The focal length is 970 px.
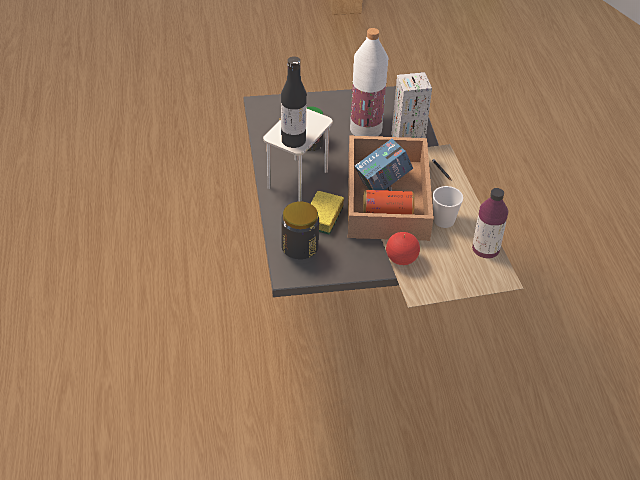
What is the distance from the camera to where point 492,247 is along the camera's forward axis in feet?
7.492

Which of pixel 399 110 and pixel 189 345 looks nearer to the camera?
pixel 399 110

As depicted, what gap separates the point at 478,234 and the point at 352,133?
534 millimetres

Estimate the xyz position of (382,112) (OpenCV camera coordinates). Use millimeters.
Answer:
(167, -341, 2585)

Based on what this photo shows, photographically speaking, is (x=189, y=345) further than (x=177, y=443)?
Yes

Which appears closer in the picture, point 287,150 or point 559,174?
point 287,150

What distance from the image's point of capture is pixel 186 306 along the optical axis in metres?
3.410

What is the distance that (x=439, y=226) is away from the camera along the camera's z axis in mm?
2382

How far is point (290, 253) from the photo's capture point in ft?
7.484

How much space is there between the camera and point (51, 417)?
307.0cm

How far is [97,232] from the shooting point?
12.005 ft

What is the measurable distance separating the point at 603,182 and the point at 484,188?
1.617 ft

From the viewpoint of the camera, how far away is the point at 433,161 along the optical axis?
254.8 cm

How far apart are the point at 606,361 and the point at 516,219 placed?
2.360ft

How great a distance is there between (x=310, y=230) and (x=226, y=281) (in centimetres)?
131.9

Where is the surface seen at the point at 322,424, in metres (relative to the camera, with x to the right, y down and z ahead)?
(0.008, 0.586, 3.076)

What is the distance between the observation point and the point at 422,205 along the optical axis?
243.0 cm

